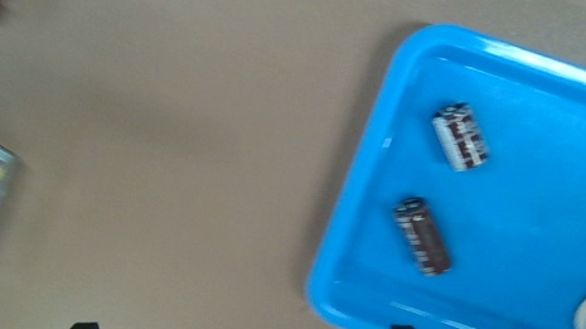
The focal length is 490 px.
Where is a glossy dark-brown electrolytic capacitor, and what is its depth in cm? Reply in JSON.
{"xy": [412, 214], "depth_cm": 38.7}
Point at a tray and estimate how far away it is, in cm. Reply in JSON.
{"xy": [575, 135], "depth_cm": 38.2}
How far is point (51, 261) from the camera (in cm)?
48.0
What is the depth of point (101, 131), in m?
0.435
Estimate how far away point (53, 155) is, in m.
0.447
